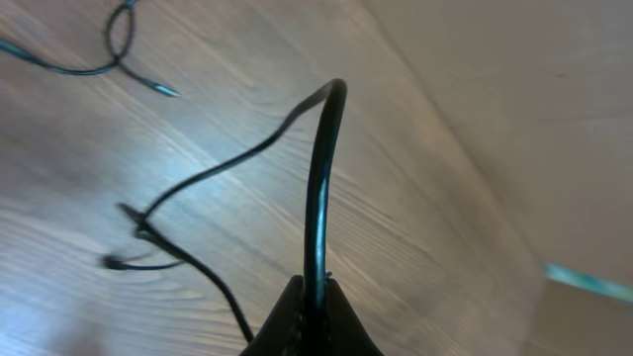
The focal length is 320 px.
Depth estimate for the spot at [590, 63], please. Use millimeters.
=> approximately 448 millimeters
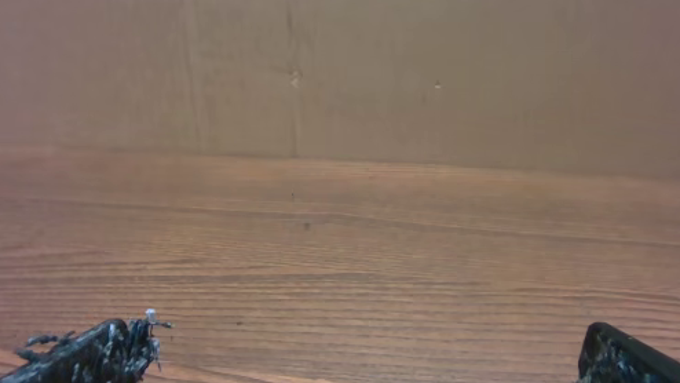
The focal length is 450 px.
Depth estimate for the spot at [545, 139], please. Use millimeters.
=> approximately 582 millimeters
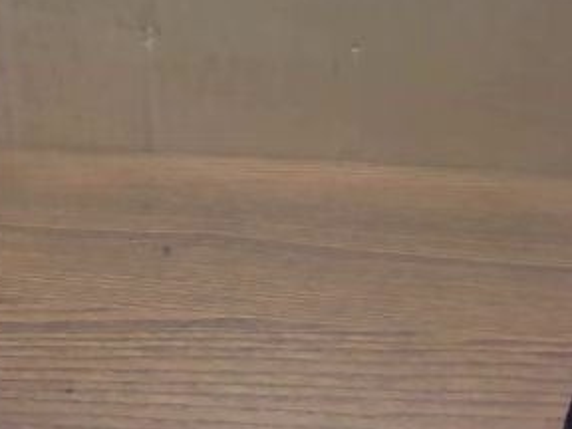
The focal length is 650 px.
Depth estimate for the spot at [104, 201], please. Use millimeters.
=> approximately 545 millimeters
